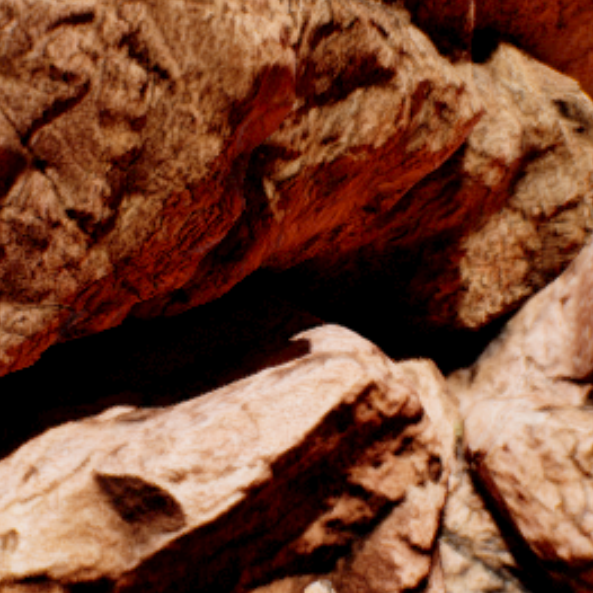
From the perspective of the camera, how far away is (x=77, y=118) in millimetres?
8492

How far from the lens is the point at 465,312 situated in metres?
15.5

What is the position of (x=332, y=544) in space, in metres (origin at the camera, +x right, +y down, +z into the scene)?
(0.58, 4.21, 12.47)

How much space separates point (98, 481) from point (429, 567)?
620 centimetres

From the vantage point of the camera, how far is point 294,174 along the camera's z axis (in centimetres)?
1102

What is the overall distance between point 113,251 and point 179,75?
244 centimetres

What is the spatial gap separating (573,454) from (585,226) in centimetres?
515

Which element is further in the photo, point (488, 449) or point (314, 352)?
point (488, 449)

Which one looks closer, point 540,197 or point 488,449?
point 488,449

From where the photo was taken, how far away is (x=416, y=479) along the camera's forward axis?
1279 centimetres

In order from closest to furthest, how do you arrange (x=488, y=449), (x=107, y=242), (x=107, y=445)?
1. (x=107, y=242)
2. (x=107, y=445)
3. (x=488, y=449)

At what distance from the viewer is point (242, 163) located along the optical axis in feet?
31.8

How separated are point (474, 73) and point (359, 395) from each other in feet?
23.4

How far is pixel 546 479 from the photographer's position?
12402mm

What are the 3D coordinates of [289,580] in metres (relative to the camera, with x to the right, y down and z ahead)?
(-0.15, 4.61, 11.91)

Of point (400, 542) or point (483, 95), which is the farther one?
point (483, 95)

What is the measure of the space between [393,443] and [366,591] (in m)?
2.57

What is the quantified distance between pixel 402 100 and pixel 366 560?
25.2 feet

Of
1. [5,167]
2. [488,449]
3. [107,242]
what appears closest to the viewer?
[5,167]

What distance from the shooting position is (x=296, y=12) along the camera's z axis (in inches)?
396

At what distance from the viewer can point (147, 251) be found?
9.31 metres

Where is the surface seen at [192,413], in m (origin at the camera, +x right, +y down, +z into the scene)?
(-1.51, 1.66, 10.29)

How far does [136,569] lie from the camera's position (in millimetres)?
9700
